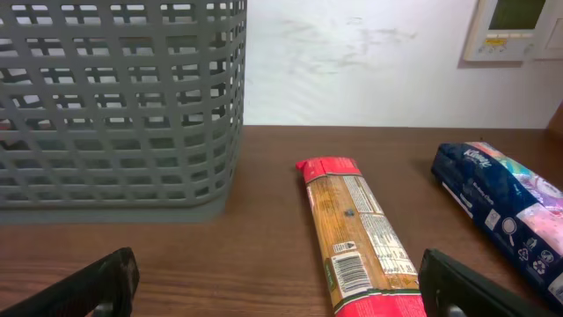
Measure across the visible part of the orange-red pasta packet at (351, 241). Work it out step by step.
Actual size ≈ 8.0 cm
Edge pixels: (321, 249), (393, 230)
Apparent size = sqrt((393 - 321)^2 + (249 - 230)^2) = 74 px
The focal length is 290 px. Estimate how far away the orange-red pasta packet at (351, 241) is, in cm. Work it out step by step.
Distance from the camera = focal length * actual size / apparent size = 290 * 8.0 / 74 = 31.4 cm
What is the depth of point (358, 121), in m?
0.623
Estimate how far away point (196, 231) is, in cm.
34.7
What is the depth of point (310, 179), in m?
0.397
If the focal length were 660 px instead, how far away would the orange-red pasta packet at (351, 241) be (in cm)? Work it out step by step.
Distance from the camera = focal length * actual size / apparent size = 660 * 8.0 / 74 = 71.4 cm
